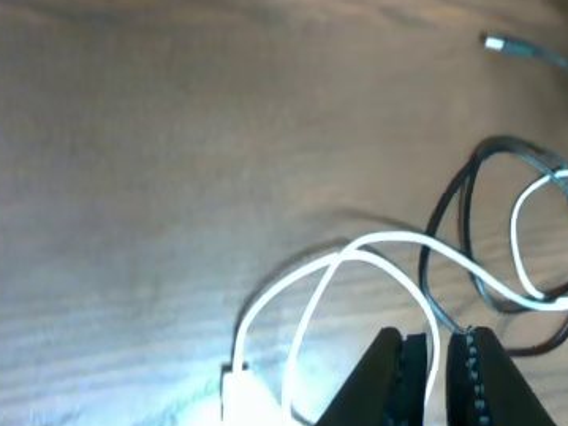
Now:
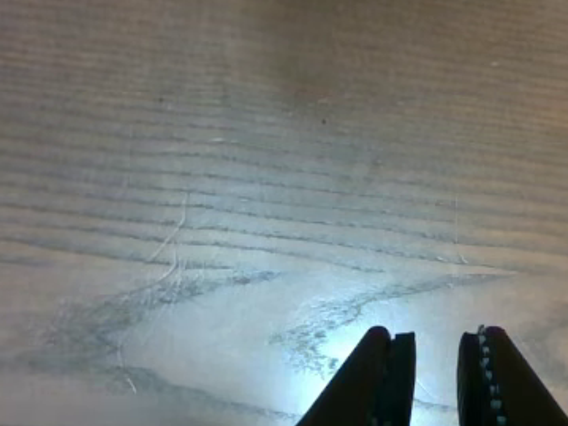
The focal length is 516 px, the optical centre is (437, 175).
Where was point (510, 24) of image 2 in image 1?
[250, 140]
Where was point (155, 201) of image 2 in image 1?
out of view
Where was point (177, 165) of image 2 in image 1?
out of view
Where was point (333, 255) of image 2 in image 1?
[135, 375]
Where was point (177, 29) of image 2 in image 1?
out of view
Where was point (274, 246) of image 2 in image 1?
[72, 384]
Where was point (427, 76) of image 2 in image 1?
[188, 197]
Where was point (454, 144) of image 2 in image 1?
[228, 246]
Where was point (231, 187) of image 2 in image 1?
[14, 342]
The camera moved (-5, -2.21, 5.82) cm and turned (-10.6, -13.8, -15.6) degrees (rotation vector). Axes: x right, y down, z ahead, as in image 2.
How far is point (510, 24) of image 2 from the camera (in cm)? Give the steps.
In image 1: (250, 140)
Lens distortion: small
With the camera's turn undone = (250, 140) rotated by (10.6, 13.8, 15.6) degrees = (405, 15)
Parallax in x = 405 - 510 = -105 px
Pixels from centre = 405 - 437 = -32 px
Depth = (focal length * move right - pixels from centre * move ahead) / parallax = (516 * (-5) - (-32) * 5.82) / (-105) = (-2580 - (-186.24)) / (-105) = -2393.76 / (-105) = 22.8 cm
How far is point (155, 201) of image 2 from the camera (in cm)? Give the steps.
In image 1: out of view, so can't triangulate
Estimated depth ≈ 20.5 cm
